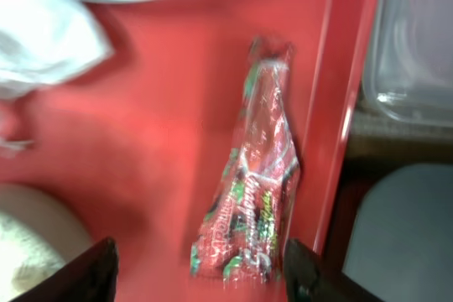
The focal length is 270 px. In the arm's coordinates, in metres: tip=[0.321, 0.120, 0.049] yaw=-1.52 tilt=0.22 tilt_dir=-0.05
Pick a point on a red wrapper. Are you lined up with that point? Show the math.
Red wrapper: at (235, 247)
Going straight down, the gripper lands at: (198, 188)
Error right in the picture ≈ 0.020 m
Error up in the picture ≈ -0.031 m
Picture right, in the arm's axes = (cos(yaw), sin(yaw)) = (cos(-1.52), sin(-1.52)) = (0.051, -0.999)
Picture up, in the arm's axes = (-sin(yaw), cos(yaw)) = (0.999, 0.051)
Move = error right × picture right + error up × picture up = 0.020 × (0.051, -0.999) + (-0.031) × (0.999, 0.051) = (-0.030, -0.022) m
Goal = tip + move = (0.321, 0.120) + (-0.030, -0.022) = (0.291, 0.098) m
Length of the move = √((-0.030)² + (-0.022)²) = 0.037 m
Lined up (within 0.02 m)? 0.037 ≥ 0.02, so no
